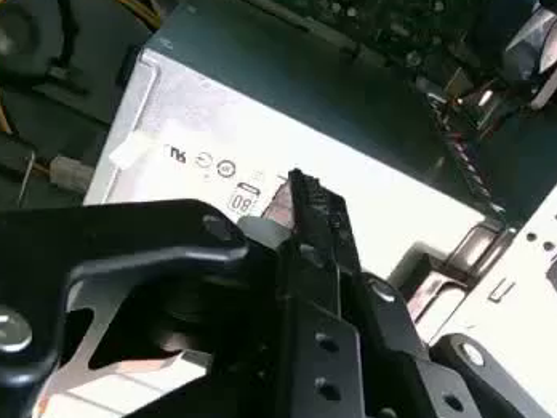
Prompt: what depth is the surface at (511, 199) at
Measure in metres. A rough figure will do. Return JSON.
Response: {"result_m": 0.24}

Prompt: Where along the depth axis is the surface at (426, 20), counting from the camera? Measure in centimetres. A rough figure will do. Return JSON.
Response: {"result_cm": 33}

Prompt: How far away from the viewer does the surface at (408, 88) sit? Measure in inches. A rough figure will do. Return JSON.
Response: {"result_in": 14}

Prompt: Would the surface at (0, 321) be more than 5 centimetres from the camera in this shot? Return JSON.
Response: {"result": true}

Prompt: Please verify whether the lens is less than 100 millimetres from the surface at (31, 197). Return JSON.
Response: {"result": false}

